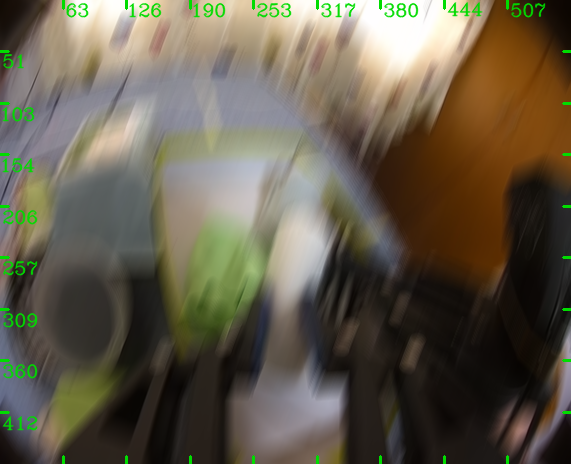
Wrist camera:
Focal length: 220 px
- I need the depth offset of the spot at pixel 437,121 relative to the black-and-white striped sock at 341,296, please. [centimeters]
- By about 46.9 centimetres.
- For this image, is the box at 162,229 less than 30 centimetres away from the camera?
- Yes.
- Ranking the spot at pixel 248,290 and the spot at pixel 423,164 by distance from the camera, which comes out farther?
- It would be the spot at pixel 423,164.
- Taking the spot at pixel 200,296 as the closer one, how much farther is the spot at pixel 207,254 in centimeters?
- Something like 2.3 centimetres.
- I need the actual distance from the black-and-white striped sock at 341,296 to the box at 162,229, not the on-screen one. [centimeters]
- 13.2 centimetres
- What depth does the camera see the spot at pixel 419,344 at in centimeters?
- 7.6 centimetres, roughly.
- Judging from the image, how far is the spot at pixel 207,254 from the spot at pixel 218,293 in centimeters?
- It's about 3.2 centimetres.
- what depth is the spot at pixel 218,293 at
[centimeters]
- It's about 13.6 centimetres away.
